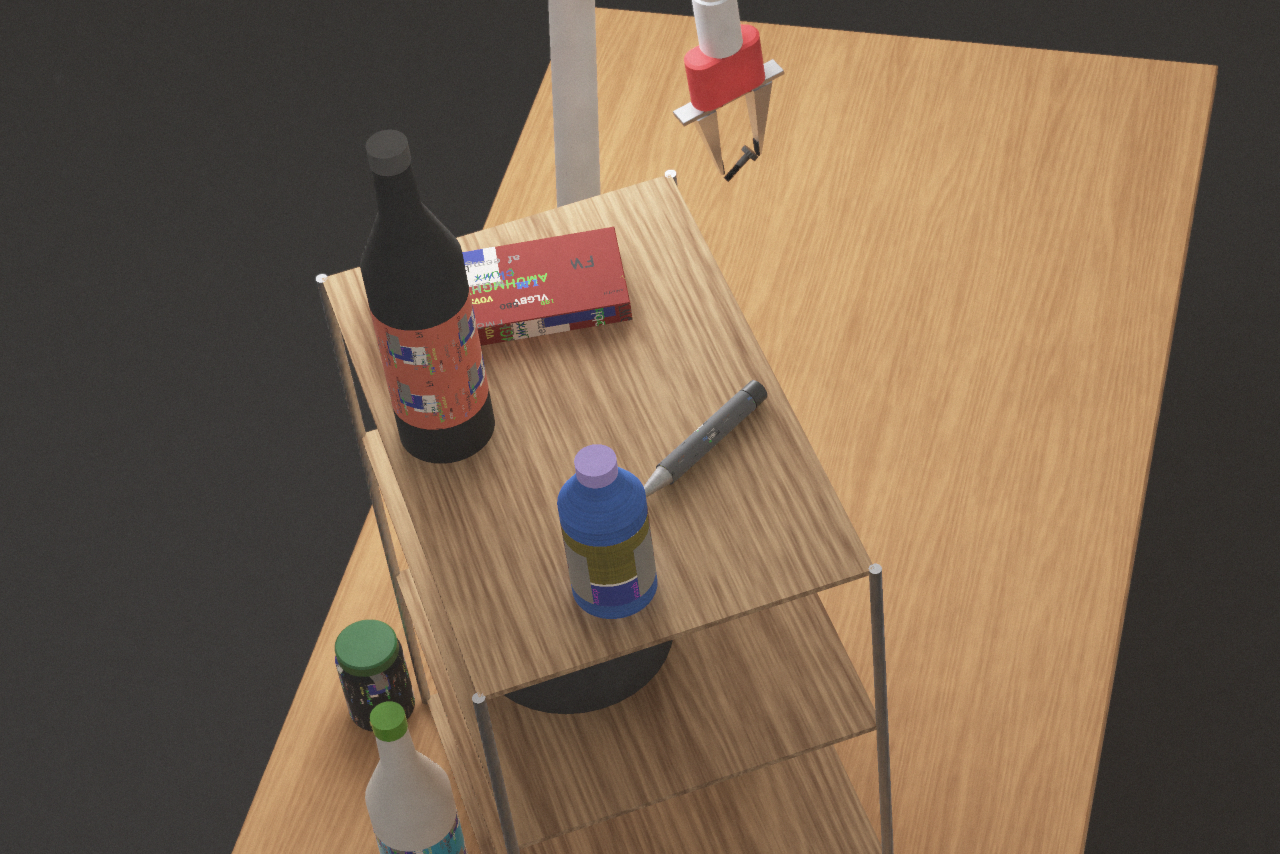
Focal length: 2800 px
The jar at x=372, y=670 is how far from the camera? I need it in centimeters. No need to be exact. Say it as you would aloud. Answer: Two hundred sixty-seven centimetres
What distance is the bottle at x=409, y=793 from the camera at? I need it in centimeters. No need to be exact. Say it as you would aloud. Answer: Two hundred forty-two centimetres
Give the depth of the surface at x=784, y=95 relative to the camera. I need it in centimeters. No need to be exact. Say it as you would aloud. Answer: Three hundred thirty-one centimetres
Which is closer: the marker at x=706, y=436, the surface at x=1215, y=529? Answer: The marker at x=706, y=436
